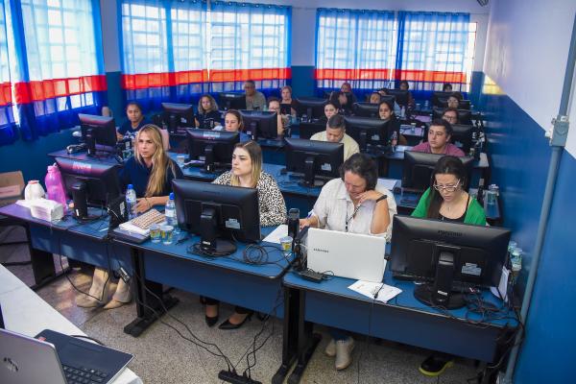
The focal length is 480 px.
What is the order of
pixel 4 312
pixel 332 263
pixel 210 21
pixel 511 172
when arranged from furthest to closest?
pixel 210 21 > pixel 511 172 > pixel 332 263 > pixel 4 312

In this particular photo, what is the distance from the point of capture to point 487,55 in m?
8.31

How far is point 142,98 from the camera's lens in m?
7.01

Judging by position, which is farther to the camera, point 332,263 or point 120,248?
point 120,248

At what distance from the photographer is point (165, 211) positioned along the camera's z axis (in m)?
3.10

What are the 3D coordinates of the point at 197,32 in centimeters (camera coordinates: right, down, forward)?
(-150, -264, 787)

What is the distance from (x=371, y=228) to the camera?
2877 millimetres

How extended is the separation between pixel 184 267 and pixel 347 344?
1097mm

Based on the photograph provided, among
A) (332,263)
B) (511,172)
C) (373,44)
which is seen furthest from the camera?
(373,44)

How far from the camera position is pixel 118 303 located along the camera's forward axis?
11.3 ft

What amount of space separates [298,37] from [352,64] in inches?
50.5

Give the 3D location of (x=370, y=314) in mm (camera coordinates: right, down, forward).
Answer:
(433, 645, 2508)

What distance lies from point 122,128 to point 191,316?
3.09 metres

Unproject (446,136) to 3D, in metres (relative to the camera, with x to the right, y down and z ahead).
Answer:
(1.40, -0.49, 4.18)

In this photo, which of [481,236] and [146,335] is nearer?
[481,236]

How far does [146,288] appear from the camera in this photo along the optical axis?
3197mm

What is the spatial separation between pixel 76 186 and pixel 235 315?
1.34 m

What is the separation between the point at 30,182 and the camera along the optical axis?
3.46m

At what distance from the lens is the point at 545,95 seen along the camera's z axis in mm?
2643

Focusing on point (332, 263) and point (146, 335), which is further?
point (146, 335)

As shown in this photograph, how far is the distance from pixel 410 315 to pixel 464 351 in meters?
0.31

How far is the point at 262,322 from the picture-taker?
3268 millimetres

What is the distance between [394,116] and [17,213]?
14.4 feet
